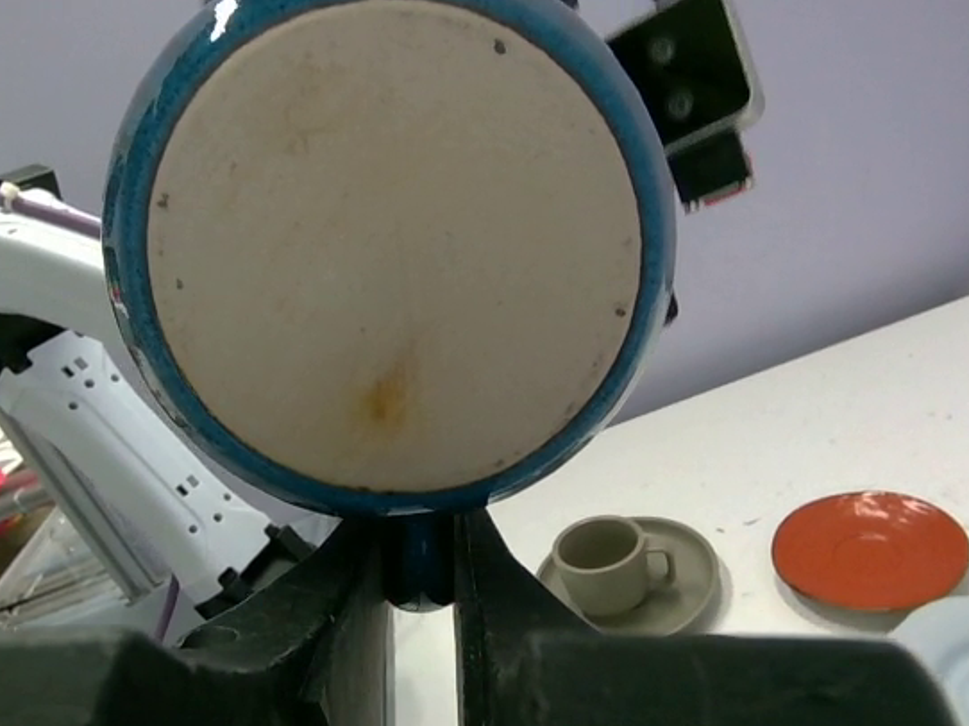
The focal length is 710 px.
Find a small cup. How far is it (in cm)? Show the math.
Pixel: (606, 562)
Endpoints: (564, 586), (652, 542)
Apparent size = √((652 - 564)² + (586 - 542)²) = 98 px
Real size ≈ 7.0 cm
Depth = focal length · real size / apparent size = 710 · 7.0 / 98 = 50.7 cm
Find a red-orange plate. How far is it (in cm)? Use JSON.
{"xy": [857, 549], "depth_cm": 48.3}
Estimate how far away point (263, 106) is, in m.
0.087
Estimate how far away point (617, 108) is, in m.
0.090
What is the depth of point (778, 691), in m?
0.033
